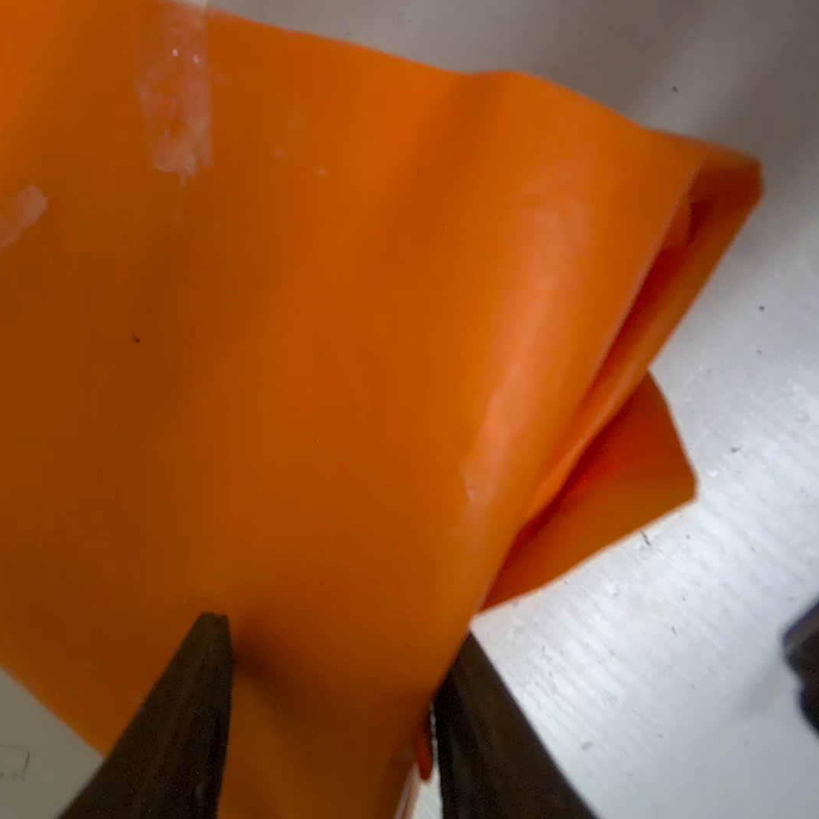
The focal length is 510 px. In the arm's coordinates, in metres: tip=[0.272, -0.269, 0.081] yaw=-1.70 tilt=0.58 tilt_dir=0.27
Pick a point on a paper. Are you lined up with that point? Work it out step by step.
Paper: pixel (158, 335)
Going straight down, the gripper lands at: (385, 542)
Error right in the image ≈ -0.041 m
Error up in the image ≈ 0.056 m
Image right, in the arm's axes = (cos(yaw), sin(yaw)) = (cos(-1.70), sin(-1.70)) = (-0.129, -0.992)
Image up, in the arm's axes = (-sin(yaw), cos(yaw)) = (0.992, -0.129)
Move = error right × image right + error up × image up = -0.041 × (-0.129, -0.992) + 0.056 × (0.992, -0.129) = (0.061, 0.033) m
Goal = tip + move = (0.272, -0.269) + (0.061, 0.033) = (0.333, -0.236) m
Length of the move = √(0.061² + 0.033²) = 0.069 m
Lined up (within 0.02 m)? 0.069 ≥ 0.02, so no
